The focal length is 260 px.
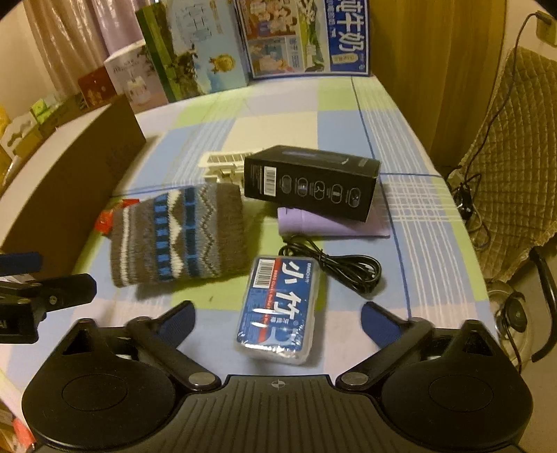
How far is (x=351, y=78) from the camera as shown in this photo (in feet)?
1.62

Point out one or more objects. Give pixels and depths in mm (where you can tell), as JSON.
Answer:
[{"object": "purple tube", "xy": [331, 227], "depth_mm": 246}, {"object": "black carton", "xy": [310, 183], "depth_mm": 232}, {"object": "coiled black cable", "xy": [341, 268]}, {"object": "white clip", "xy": [223, 166], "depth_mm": 310}, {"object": "blue plastic-wrapped pack", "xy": [282, 279], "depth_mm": 205}]

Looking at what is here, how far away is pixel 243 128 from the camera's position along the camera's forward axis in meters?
0.41

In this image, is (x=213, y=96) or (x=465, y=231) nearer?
(x=465, y=231)

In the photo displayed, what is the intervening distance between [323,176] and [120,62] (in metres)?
0.60

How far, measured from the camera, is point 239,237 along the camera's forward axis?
24.2cm

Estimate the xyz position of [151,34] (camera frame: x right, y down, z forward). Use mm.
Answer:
(-278, -454, 385)

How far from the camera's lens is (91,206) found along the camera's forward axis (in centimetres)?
32.1

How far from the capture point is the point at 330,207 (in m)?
0.23

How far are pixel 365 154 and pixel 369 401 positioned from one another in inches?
13.18

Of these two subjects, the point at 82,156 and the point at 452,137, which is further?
the point at 452,137

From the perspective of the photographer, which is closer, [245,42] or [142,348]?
[142,348]

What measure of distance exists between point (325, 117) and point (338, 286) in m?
0.30

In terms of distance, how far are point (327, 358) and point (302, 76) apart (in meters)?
0.58

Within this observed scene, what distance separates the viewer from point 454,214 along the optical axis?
0.25 meters

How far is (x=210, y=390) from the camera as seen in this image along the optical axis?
5.5cm

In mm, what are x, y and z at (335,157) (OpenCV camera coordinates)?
(59, -85, 251)

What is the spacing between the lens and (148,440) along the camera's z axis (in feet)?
0.11
